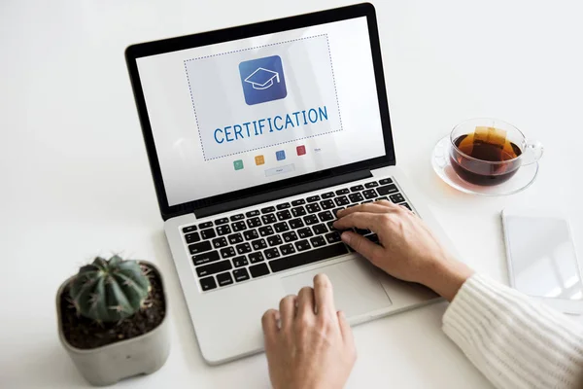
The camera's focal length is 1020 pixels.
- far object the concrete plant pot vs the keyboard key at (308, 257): the keyboard key
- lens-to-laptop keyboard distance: 4.0ft
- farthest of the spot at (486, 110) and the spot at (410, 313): the spot at (486, 110)
